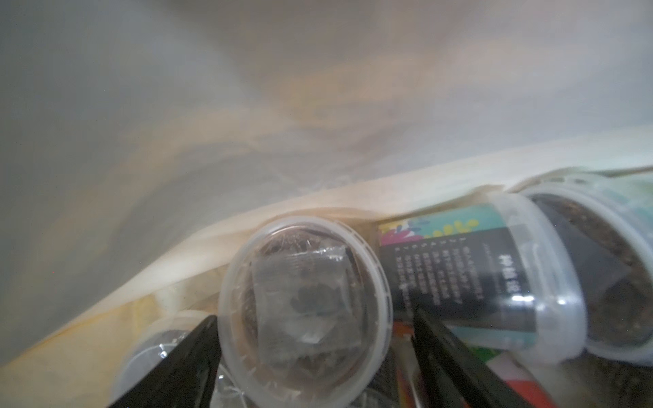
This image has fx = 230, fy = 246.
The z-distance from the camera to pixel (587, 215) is 86 millimetres.
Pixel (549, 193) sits 98 millimetres from the camera.
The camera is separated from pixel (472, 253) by 93 millimetres.
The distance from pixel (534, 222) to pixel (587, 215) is 17 millimetres.
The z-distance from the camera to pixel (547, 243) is 85 millimetres.
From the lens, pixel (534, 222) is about 90 millimetres away.
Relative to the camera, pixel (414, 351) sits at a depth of 97 millimetres.
